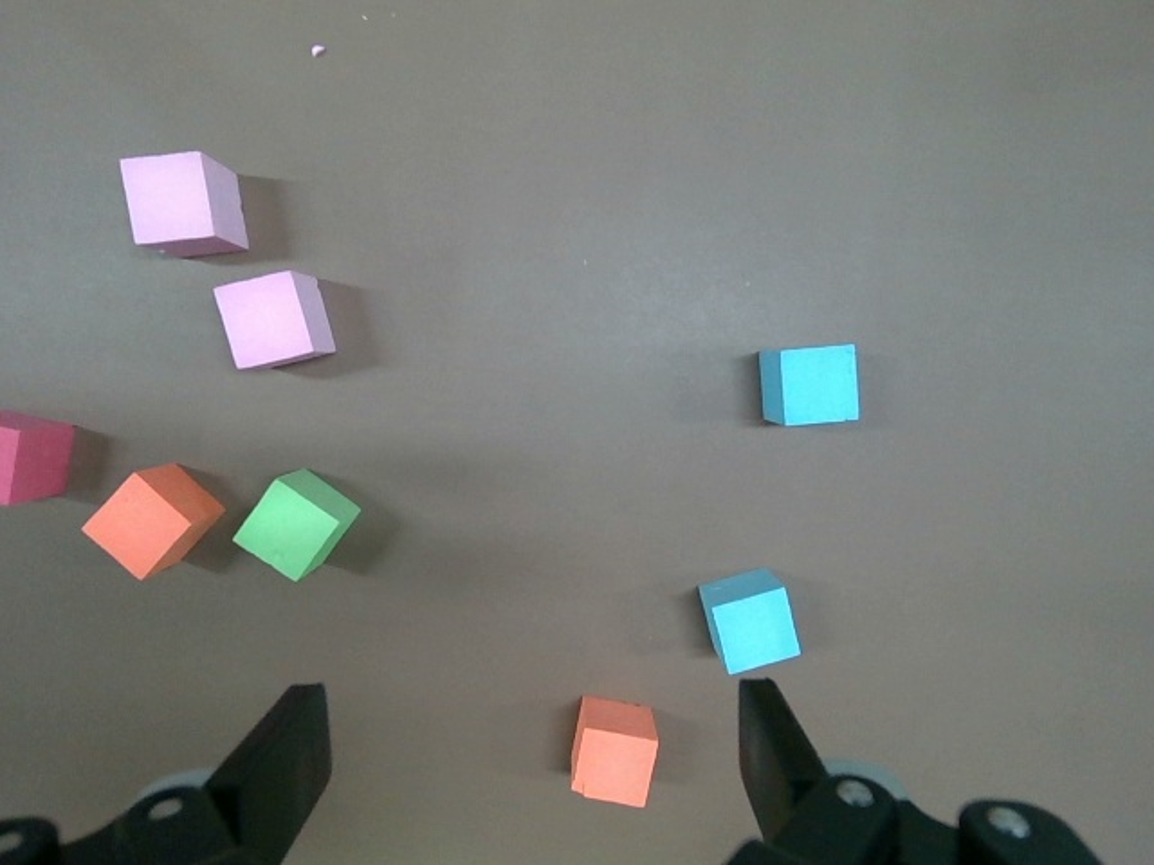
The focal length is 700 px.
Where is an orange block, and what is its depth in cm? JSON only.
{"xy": [163, 512], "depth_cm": 53.3}
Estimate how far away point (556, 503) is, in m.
0.597
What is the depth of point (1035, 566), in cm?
61.3
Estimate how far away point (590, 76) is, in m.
0.563
